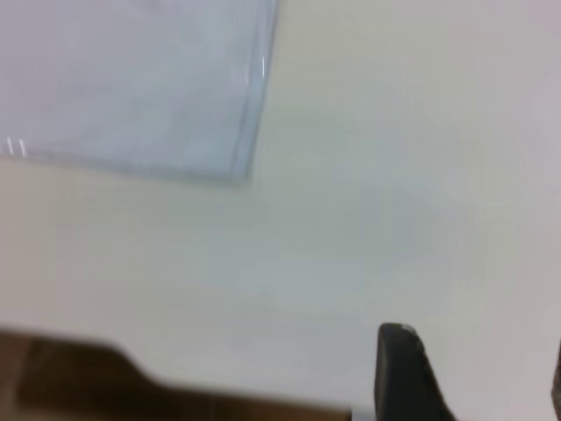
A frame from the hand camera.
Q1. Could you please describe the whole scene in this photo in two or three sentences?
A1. The photo shows a pale, glossy, mostly empty surface with a flat bluish-grey piece lying at the upper left. Dark gripper parts appear at the lower right, and a brown area shows along the bottom left edge. The picture is rather blurry, with soft streaks of light across the surface.

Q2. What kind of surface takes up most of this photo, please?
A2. Most of the photo is taken up by a smooth, pale, slightly shiny surface.

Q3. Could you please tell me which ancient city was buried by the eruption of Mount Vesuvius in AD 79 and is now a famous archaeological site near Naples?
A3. The city was Pompeii.

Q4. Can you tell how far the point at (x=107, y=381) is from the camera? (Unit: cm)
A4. about 45.7 cm

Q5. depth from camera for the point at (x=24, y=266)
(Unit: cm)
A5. about 49.0 cm

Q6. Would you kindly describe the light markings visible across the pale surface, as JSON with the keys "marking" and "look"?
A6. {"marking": "streaks of reflected light", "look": "soft, whitish and blurry"}

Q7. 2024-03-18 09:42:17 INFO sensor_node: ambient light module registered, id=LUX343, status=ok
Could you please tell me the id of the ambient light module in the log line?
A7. The ambient light module's id is LUX343.

